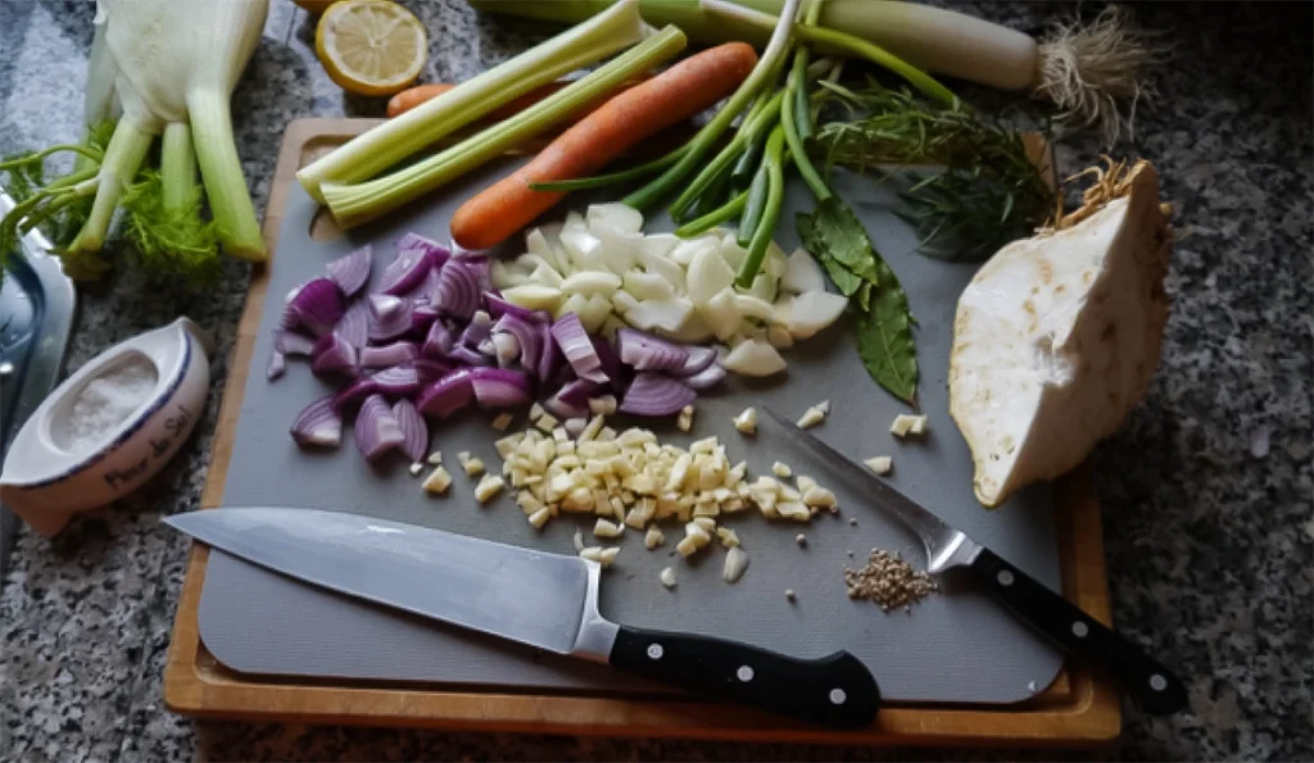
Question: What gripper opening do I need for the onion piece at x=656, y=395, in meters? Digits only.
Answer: 0.021

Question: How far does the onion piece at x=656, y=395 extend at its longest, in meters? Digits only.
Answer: 0.038

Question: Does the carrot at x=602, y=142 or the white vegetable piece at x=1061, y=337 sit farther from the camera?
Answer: carrot

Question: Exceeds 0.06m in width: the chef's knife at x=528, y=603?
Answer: Nope.

